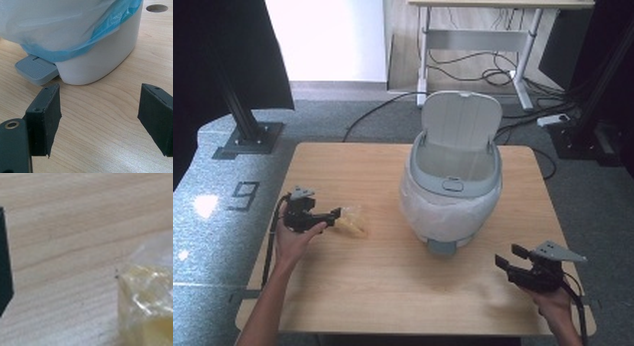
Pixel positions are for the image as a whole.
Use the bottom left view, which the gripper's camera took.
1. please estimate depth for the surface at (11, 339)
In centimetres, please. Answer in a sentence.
From the viewpoint of this photo, the surface at (11, 339) is 16.5 centimetres away.
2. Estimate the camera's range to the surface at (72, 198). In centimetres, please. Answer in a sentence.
The surface at (72, 198) sits 20.1 centimetres from the camera.
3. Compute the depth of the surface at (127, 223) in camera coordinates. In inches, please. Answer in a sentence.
In camera coordinates, the surface at (127, 223) has a depth of 7.6 inches.
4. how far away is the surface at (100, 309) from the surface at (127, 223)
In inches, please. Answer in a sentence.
The distance from the surface at (127, 223) to the surface at (100, 309) is 1.9 inches.
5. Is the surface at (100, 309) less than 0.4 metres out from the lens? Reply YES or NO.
YES
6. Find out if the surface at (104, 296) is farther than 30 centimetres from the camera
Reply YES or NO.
NO
